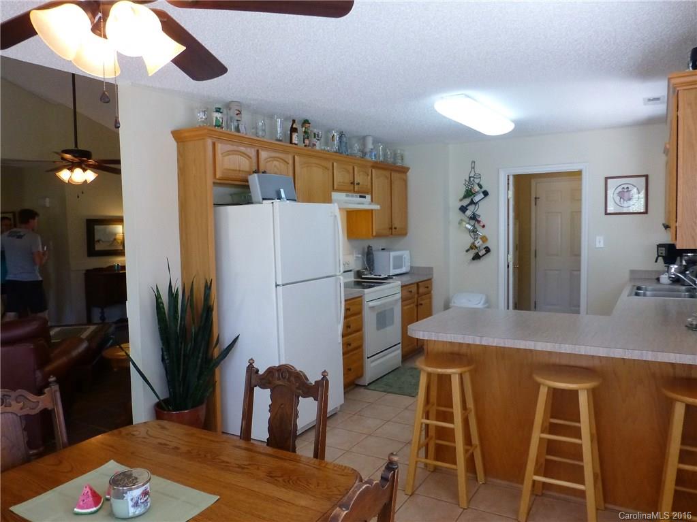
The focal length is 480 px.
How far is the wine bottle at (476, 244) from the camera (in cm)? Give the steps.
Edges: (466, 252), (487, 236)
Real span ≈ 29.4 cm
Span in pixels = √((487 − 466)² + (252 − 236)²) = 26 px
Distance from the camera = focal length × real span ÷ span in pixels = 480 × 29.4 ÷ 26 = 542.8 cm
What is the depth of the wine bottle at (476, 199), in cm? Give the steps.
Edges: (466, 208), (486, 190)
Real span ≈ 31.0 cm
Span in pixels = √((486 − 466)² + (208 − 190)²) = 27 px
Distance from the camera = focal length × real span ÷ span in pixels = 480 × 31.0 ÷ 27 = 551.1 cm
